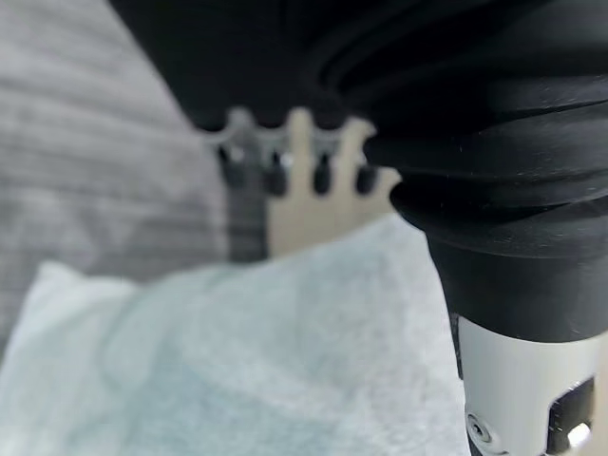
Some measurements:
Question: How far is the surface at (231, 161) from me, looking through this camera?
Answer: The surface at (231, 161) lies at roughly 128 millimeters from the camera.

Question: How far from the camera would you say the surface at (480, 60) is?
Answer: From the lens, the surface at (480, 60) is about 49 millimeters away.

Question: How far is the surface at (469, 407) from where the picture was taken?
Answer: The distance from the camera to the surface at (469, 407) is 102 millimeters.

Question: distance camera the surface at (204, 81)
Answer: The surface at (204, 81) has a depth from the camera of 79 millimeters.

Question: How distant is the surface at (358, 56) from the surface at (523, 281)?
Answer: Measured point to point, the surface at (523, 281) and the surface at (358, 56) are 63 millimeters apart.

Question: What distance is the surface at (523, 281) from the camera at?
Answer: The surface at (523, 281) has a depth from the camera of 70 millimeters.

